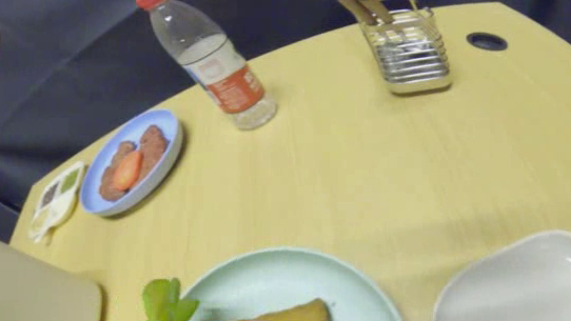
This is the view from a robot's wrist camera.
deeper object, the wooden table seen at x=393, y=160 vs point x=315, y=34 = point x=315, y=34
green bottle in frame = no
